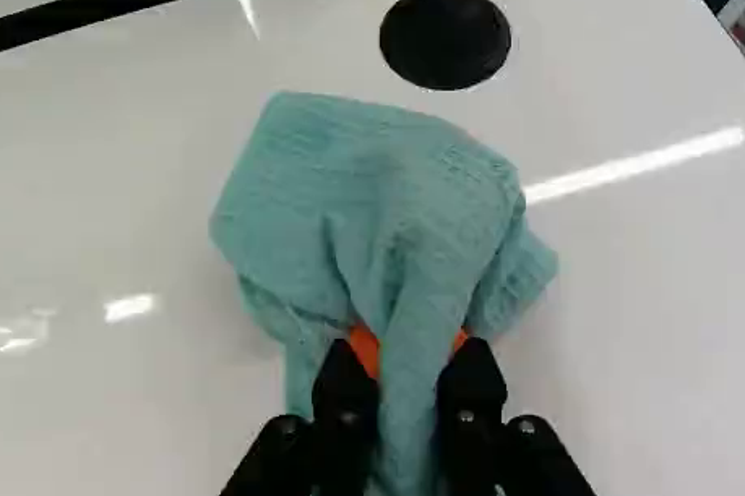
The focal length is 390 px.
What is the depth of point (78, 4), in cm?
28.1
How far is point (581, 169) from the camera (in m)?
0.239
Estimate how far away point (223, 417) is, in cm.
19.9
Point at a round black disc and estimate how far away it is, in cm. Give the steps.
Location: (445, 38)
Edges: (380, 38), (510, 38)
Span in pixels = 510 - 380 = 130 px
Actual span ≈ 8.9 cm
Distance = focal length * actual span / span in pixels = 390 * 8.9 / 130 = 26.7 cm
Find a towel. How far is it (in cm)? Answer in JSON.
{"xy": [362, 256], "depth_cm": 14.8}
